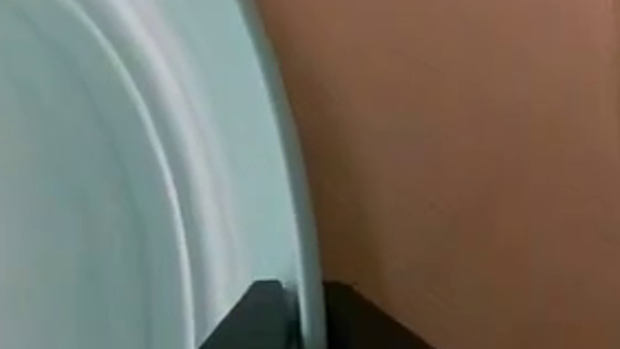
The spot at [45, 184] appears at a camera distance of 0.132 m.
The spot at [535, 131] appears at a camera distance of 0.121 m.
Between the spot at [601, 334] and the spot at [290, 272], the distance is 0.055 m.
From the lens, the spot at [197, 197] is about 0.119 m away.
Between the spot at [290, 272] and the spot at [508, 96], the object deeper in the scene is the spot at [508, 96].
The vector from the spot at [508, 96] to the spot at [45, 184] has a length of 0.085 m.
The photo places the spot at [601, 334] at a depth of 0.118 m.
